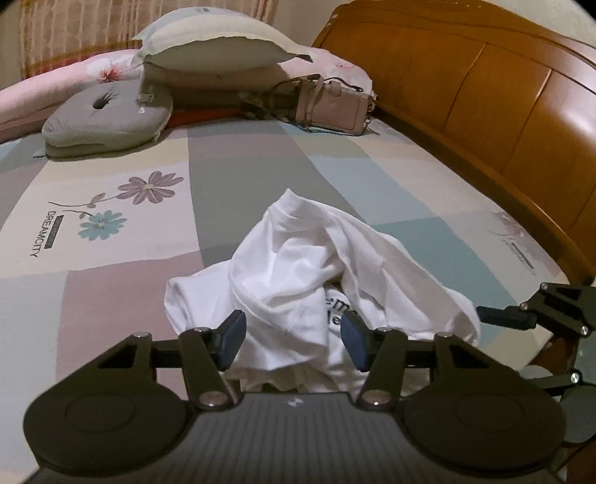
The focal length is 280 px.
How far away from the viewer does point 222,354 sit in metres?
0.10

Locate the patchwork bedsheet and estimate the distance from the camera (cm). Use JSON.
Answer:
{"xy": [123, 238], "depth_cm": 30.2}

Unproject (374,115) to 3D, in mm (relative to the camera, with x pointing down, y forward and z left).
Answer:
(-555, 1010, -324)

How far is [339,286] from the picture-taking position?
193mm

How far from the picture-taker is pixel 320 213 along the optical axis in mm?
191

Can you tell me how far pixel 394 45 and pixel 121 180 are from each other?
3.723 feet

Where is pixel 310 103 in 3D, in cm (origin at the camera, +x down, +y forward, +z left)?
(-40.7, 69.1, -4.2)

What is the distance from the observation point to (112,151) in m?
0.46

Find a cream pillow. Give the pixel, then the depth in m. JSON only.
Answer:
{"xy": [220, 40], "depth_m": 0.478}

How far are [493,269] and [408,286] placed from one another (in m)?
0.32

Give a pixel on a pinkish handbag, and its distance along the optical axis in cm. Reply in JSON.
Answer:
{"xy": [335, 106], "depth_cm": 69.7}

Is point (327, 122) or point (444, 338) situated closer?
point (444, 338)

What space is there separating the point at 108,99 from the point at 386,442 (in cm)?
77.0

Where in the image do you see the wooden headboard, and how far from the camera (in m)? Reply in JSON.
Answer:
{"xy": [484, 86], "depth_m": 0.581}

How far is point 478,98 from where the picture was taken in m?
0.61

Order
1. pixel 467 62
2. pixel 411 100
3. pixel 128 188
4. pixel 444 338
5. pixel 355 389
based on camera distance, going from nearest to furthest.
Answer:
pixel 444 338
pixel 355 389
pixel 128 188
pixel 467 62
pixel 411 100

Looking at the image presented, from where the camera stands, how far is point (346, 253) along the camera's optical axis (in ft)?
0.61

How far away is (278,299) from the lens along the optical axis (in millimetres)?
172

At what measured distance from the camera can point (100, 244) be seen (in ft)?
0.94

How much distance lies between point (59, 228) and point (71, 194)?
9.2cm

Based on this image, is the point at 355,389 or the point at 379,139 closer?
the point at 355,389

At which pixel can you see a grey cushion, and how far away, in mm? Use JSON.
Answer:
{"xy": [108, 115], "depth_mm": 436}
